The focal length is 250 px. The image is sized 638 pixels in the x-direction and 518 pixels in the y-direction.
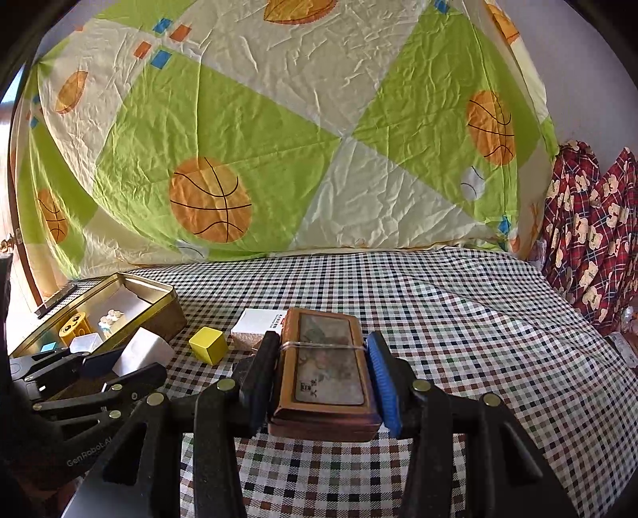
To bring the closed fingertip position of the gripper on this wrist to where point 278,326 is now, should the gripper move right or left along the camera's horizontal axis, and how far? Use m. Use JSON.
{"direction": "left", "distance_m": 0.044}

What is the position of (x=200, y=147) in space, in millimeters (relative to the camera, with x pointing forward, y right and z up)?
(332, -202, 212)

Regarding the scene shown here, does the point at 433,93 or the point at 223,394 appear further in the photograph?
the point at 433,93

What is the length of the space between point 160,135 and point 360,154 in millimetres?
353

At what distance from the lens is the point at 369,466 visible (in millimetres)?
125

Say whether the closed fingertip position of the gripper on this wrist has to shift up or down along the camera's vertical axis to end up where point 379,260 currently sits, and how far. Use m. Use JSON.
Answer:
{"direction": "up", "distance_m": 0.060}

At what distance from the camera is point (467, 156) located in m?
0.360

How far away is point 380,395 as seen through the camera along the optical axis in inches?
3.36

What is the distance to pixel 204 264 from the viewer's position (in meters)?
0.457

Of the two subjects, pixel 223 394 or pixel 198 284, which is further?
pixel 198 284

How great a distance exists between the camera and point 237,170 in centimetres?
35.8

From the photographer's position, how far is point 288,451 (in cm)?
14.0

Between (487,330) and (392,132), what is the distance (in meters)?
0.329

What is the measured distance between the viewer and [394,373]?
84mm

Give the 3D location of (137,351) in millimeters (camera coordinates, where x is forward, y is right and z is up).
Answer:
(139, -138, -58)

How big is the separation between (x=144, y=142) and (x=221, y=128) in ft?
0.523

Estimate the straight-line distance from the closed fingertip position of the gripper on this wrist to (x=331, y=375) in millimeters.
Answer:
36

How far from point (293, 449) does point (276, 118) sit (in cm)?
41.8

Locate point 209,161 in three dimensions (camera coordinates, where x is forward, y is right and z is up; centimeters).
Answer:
(34.5, -18.6, 18.8)

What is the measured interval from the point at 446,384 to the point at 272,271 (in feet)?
1.037

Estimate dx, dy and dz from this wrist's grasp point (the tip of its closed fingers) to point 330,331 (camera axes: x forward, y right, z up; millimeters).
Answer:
(-10, 3, 8)

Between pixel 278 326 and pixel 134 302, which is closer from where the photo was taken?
pixel 278 326

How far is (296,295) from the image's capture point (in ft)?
1.100

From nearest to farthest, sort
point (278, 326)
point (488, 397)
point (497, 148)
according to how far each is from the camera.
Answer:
1. point (488, 397)
2. point (278, 326)
3. point (497, 148)

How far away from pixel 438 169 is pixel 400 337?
1.019 feet

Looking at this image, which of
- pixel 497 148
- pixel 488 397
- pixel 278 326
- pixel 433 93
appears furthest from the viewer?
pixel 497 148

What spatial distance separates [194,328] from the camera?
0.274m
